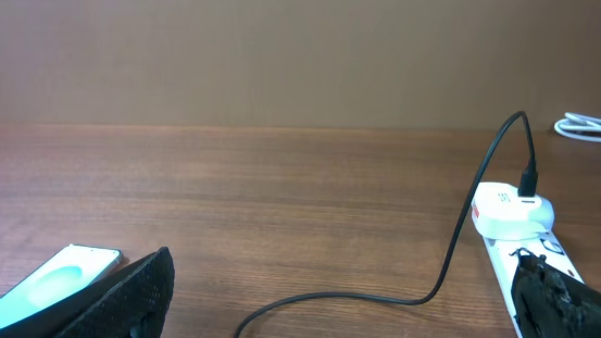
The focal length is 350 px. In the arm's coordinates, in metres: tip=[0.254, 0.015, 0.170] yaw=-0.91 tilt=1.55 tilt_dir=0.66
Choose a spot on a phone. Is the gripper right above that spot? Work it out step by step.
Phone: pixel (80, 263)
Where the gripper would land: below the picture
Gap right in the picture ≈ -0.259 m
Gap up in the picture ≈ 0.183 m
Picture right, in the arm's axes = (cos(yaw), sin(yaw)) = (cos(-0.91), sin(-0.91)) = (0.614, -0.790)
Picture up, in the arm's axes = (-sin(yaw), cos(yaw)) = (0.790, 0.614)
Move = gap right × picture right + gap up × picture up = -0.259 × (0.614, -0.790) + 0.183 × (0.790, 0.614) = (-0.014, 0.317) m
New position = tip + move = (0.254, 0.015) + (-0.014, 0.317) = (0.240, 0.332) m
Distance to move = √((-0.014)² + 0.317²) = 0.317 m
Lined up (within 0.02 m)? 0.317 ≥ 0.02, so no
